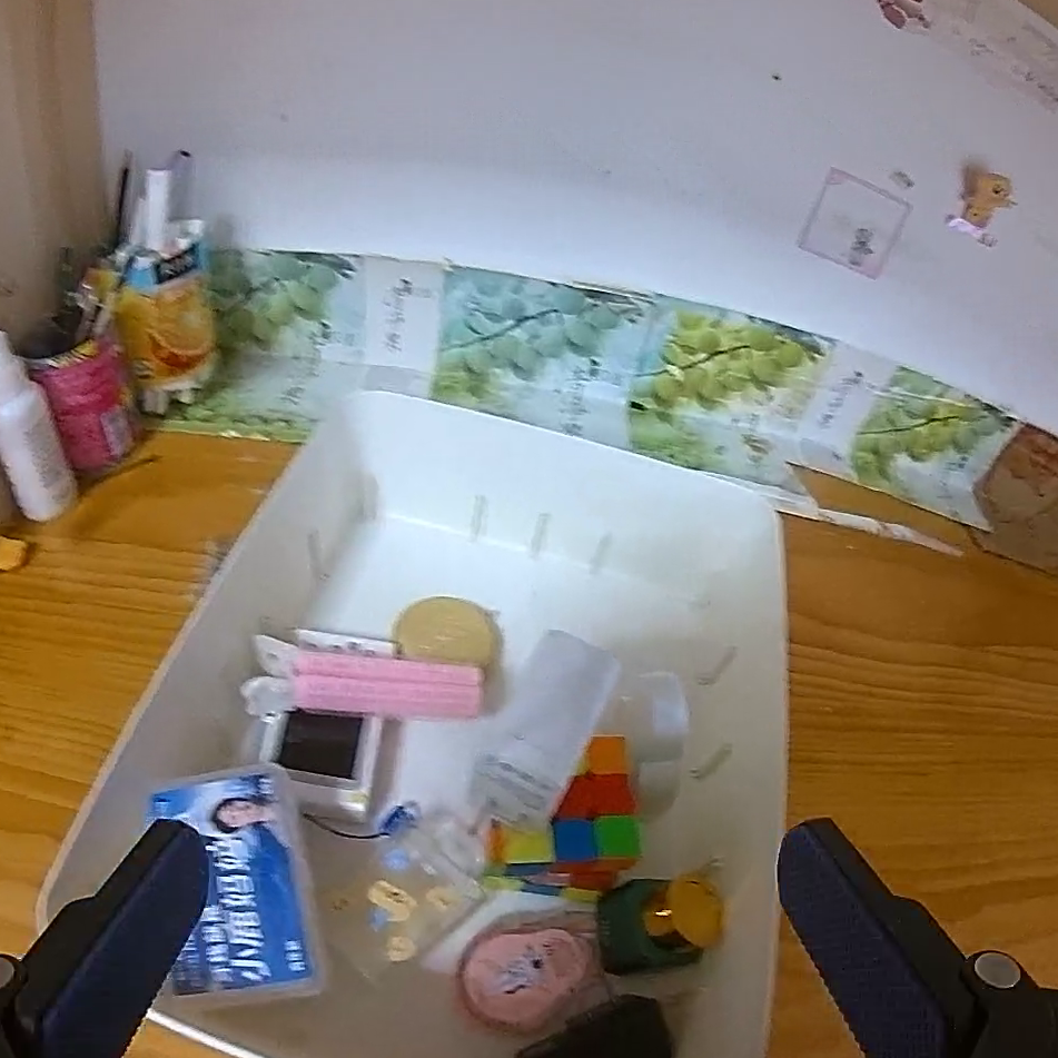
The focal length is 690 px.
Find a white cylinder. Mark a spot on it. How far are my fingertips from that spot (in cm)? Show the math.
Where the fingertips would meet: at (483, 808), depth ≈ 13.1 cm
White cylinder: at (552, 715), depth ≈ 22.4 cm
Forward = object depth − fingertip depth = 22.4 − 13.1 = 9.3 cm
Right of the fingertips ≈ 2.3 cm
Down from the fingertips ≈ -0.7 cm
Distance = √(forward² + right² + down²) = √(9.3² + 2.3² + (-0.7)²) = 9.6 cm
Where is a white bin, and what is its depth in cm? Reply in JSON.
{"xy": [752, 732], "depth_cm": 28.3}
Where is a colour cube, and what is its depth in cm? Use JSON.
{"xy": [591, 832], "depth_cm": 25.5}
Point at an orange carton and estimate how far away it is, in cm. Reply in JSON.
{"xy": [168, 320], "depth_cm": 39.6}
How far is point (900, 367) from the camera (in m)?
0.46
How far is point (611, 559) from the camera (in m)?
0.40
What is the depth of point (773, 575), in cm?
31.4
